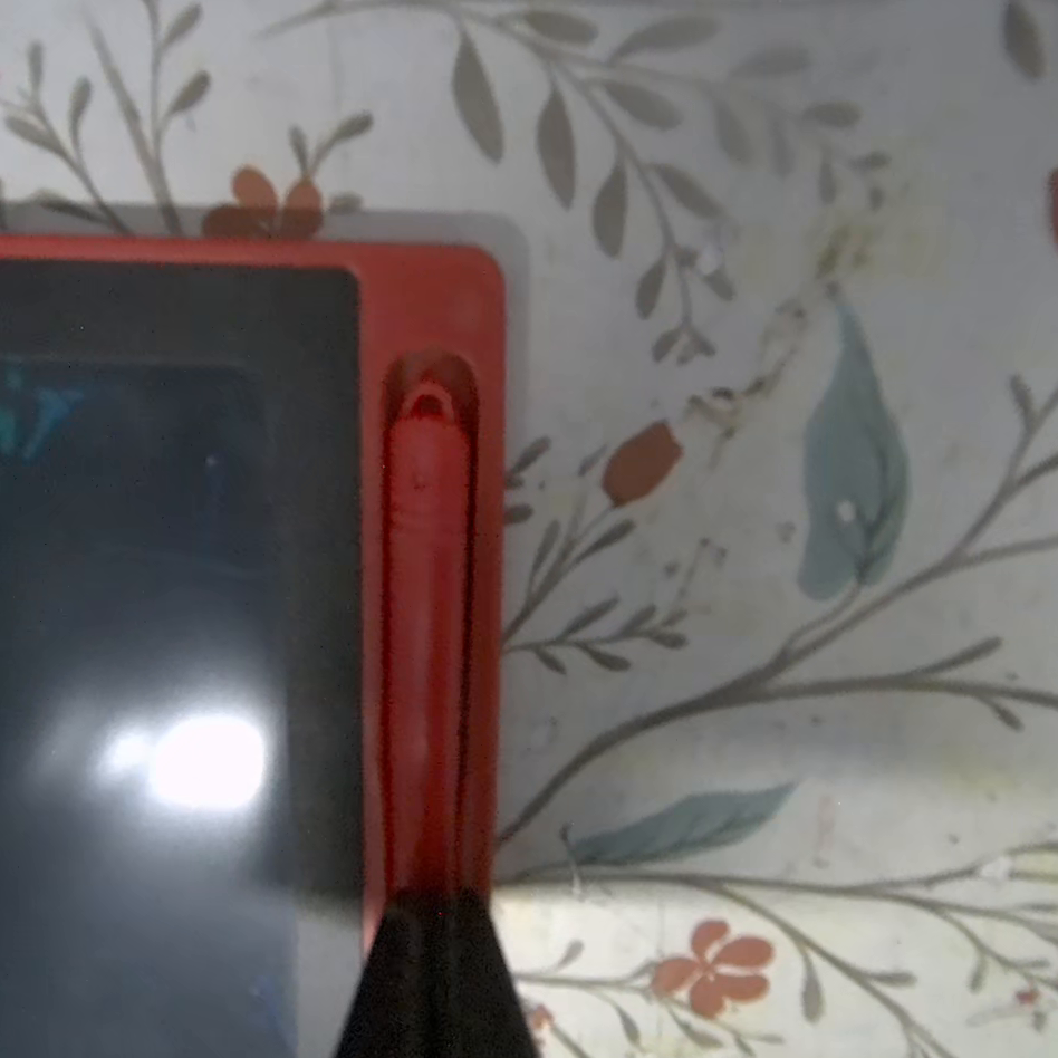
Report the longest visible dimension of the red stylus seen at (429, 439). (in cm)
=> ~5.8 centimeters
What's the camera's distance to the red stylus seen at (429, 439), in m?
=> ~0.081 meters
